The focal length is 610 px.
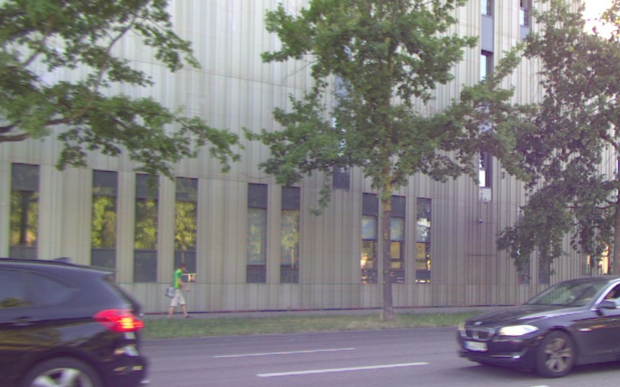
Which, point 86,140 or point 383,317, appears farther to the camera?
point 86,140

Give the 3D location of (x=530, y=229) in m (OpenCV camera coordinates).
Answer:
(8.16, 1.23, 21.72)

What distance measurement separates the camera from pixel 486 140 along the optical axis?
20.1m

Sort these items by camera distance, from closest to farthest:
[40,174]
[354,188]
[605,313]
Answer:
[605,313]
[40,174]
[354,188]

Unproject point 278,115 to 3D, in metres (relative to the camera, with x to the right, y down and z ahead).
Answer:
(-0.90, -2.35, 20.42)

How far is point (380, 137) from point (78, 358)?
44.4ft

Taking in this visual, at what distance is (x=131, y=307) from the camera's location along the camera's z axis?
21.2 ft

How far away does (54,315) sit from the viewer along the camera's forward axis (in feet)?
20.7

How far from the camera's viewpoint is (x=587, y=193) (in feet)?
63.4

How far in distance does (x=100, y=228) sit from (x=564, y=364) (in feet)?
59.1

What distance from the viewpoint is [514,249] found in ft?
77.3

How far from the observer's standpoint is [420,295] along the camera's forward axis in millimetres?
26341

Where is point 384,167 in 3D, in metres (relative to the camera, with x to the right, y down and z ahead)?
(2.28, -0.76, 18.67)

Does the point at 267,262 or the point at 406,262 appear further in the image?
the point at 406,262

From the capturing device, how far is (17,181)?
71.6 feet

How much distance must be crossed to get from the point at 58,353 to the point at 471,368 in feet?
17.7

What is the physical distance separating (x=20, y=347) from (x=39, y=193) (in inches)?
665

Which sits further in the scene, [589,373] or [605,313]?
[605,313]

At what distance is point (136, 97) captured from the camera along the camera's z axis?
1622 cm

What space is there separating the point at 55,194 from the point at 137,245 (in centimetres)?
293

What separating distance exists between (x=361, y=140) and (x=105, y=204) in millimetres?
9568

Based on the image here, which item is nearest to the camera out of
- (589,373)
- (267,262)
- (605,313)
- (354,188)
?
(589,373)

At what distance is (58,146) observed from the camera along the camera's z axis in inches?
736
